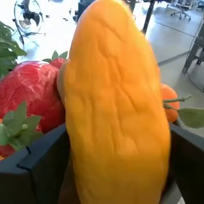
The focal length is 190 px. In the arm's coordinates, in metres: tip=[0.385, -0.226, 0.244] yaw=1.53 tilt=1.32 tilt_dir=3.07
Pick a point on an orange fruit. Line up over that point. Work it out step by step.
Orange fruit: pixel (115, 113)
Spot straight below the gripper: (120, 132)
Offset right in the picture ~ -0.008 m
Offset up in the picture ~ -0.016 m, after correcting for the viewing angle (in raw pixels, the point is above the landing spot)
Picture right, in the arm's axes = (cos(yaw), sin(yaw)) = (cos(1.53), sin(1.53)) = (0.041, 0.999)
Picture up, in the arm's axes = (-sin(yaw), cos(yaw)) = (-0.999, 0.041)
Move = offset right * picture right + offset up * picture up = -0.008 * (0.041, 0.999) + (-0.016) * (-0.999, 0.041) = (0.016, -0.009) m
Goal = tip + move = (0.385, -0.226) + (0.016, -0.009) = (0.401, -0.235) m
Length of the move = sqrt(0.016**2 + (-0.009)**2) = 0.018 m
Lined up already (within 0.02 m)? 0.018 < 0.02, so yes
